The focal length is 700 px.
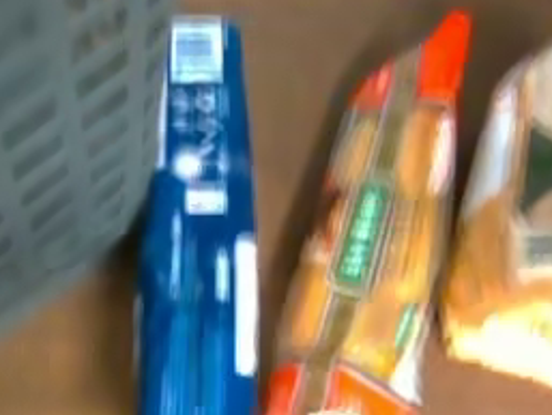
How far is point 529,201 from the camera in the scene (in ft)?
1.303

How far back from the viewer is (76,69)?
24.5 centimetres

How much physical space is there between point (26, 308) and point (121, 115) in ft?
0.566

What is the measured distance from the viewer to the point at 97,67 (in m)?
0.256

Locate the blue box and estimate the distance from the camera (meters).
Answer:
(200,244), 0.373 meters

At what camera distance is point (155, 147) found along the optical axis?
376mm

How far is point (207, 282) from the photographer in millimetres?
360

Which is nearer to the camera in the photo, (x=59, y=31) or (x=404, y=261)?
(x=59, y=31)

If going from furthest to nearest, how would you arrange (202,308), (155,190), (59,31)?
(155,190), (202,308), (59,31)

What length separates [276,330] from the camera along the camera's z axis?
427 mm

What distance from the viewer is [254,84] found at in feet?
1.720

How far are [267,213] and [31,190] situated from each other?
0.663ft

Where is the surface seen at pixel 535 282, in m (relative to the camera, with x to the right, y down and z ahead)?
(0.120, 0.037, 0.367)

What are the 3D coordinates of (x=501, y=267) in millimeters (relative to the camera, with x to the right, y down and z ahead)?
(110, 31, 386)

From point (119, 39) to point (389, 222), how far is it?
219mm

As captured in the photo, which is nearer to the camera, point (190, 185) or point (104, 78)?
point (104, 78)

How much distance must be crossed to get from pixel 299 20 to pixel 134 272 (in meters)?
0.247

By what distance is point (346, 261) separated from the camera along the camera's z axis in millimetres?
411
